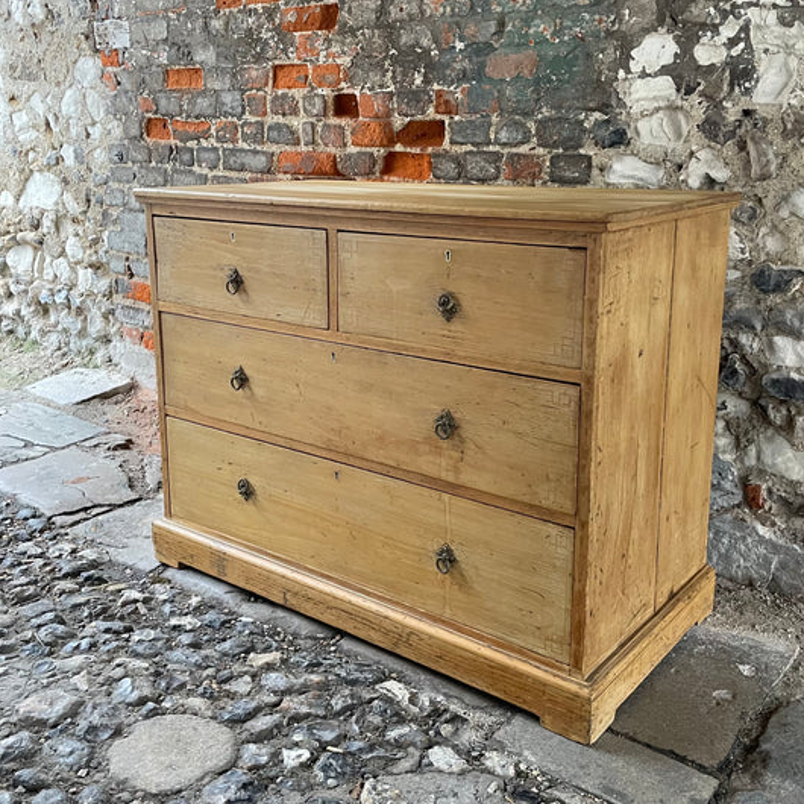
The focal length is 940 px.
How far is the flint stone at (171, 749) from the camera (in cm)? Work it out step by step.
Opposite edges: (108, 768), (235, 737)
Real span: about 25.8 cm
Span in pixels = sqrt((235 - 108)^2 + (768 - 737)^2) = 131 px
Distance = focal length * real span / span in pixels = 940 * 25.8 / 131 = 185.1 cm
